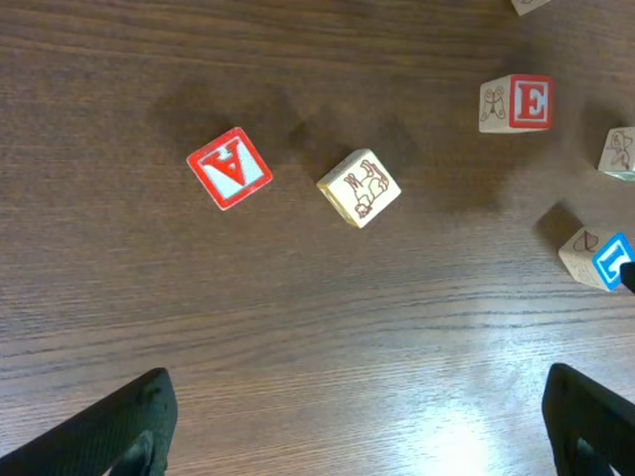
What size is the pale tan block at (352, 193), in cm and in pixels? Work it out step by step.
True span ≈ 3.4 cm
Endpoints: (336, 208), (384, 166)
Span in pixels = sqrt((384 - 336)^2 + (208 - 166)^2) = 64 px
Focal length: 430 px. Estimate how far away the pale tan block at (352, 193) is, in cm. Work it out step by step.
Distance from the camera = focal length * true span / span in pixels = 430 * 3.4 / 64 = 22.8 cm
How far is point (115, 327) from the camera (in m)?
0.229
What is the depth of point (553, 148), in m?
0.295
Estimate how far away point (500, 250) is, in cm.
29.4
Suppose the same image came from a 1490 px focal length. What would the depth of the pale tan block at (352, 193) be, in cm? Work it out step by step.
Distance from the camera = focal length * true span / span in pixels = 1490 * 3.4 / 64 = 79.2 cm
